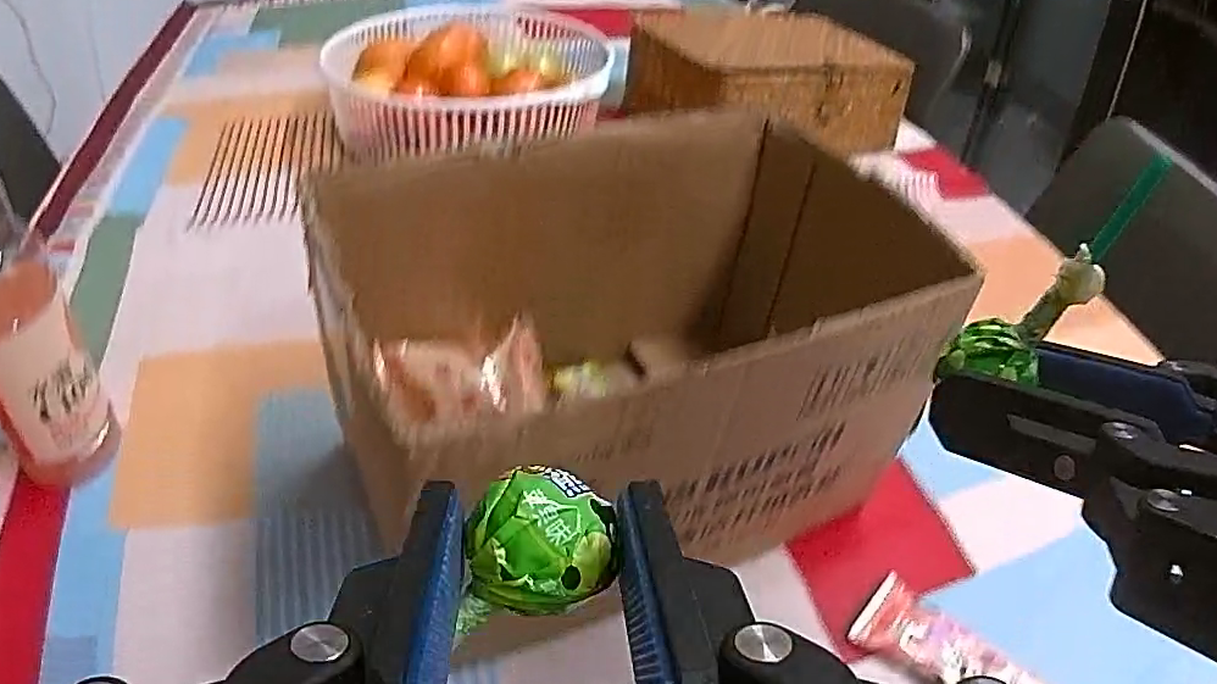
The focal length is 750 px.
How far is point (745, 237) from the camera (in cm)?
39.8
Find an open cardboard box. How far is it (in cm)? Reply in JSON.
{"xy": [670, 448], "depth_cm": 22.7}
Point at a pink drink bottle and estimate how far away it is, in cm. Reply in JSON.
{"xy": [5, 301], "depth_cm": 27.3}
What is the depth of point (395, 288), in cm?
33.0
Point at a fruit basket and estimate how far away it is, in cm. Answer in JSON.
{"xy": [468, 82], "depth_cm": 56.4}
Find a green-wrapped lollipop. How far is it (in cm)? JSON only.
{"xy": [542, 548], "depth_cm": 11.0}
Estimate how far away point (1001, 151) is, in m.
1.60
